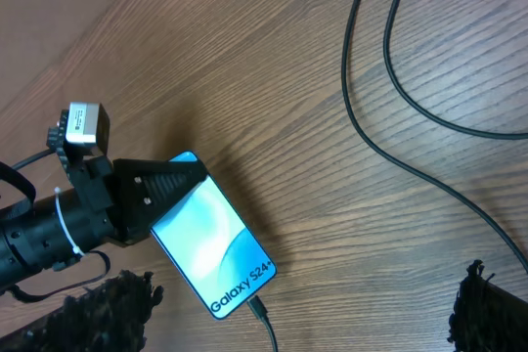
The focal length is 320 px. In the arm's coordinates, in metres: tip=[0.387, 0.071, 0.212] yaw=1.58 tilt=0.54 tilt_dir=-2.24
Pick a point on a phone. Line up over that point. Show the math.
Phone: pixel (216, 253)
Spot straight below the gripper: (408, 192)
Gap right in the image ~ -0.173 m
Gap up in the image ~ -0.065 m
Image right, in the arm's axes = (cos(yaw), sin(yaw)) = (cos(1.58), sin(1.58)) = (-0.009, 1.000)
Image up, in the arm's axes = (-sin(yaw), cos(yaw)) = (-1.000, -0.009)
Move = gap right * image right + gap up * image up = -0.173 * (-0.009, 1.000) + (-0.065) * (-1.000, -0.009) = (0.067, -0.172) m
Target = tip + move = (0.387, 0.071) + (0.067, -0.172) = (0.454, -0.101) m
Distance to move = sqrt(0.067**2 + (-0.172)**2) = 0.185 m
Lined up to begin with (within 0.02 m)? 0.185 >= 0.02, so no
